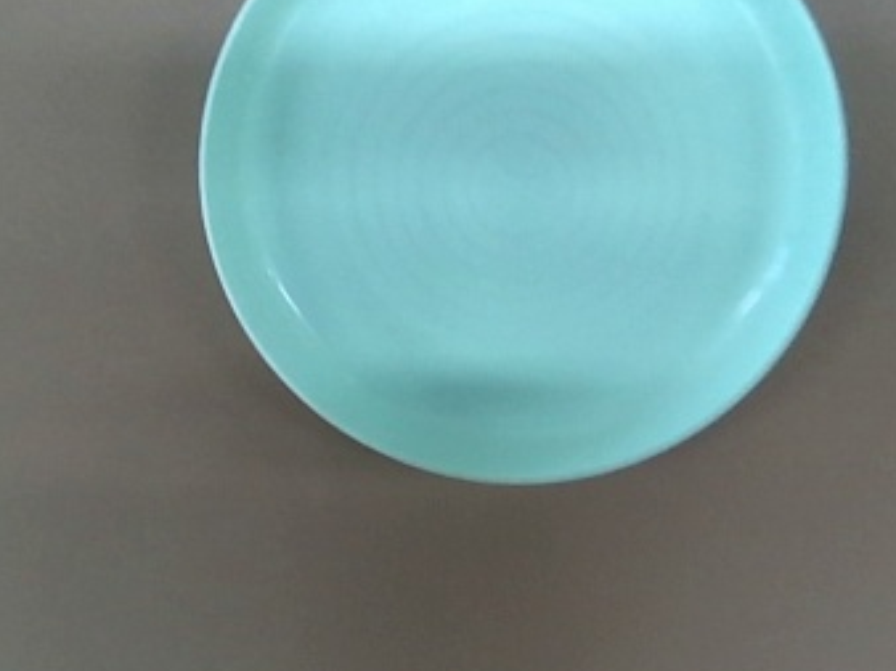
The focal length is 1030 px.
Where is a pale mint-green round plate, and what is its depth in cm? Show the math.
Position in the image: (526, 152)
Opposite edges: (202, 164), (844, 164)
Size in pixels = 844 - 202 = 642 px
Real size: about 18.6 cm
Depth = focal length * real size / size in pixels = 1030 * 18.6 / 642 = 29.8 cm
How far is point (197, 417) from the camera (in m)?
0.352
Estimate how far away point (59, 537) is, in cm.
37.6
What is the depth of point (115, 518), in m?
0.372
